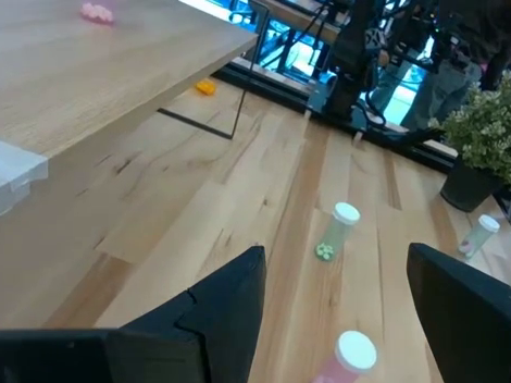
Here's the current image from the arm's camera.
The pink white-capped bottle near column 351, row 360 is located 136 millimetres from the end effector's fingertips.
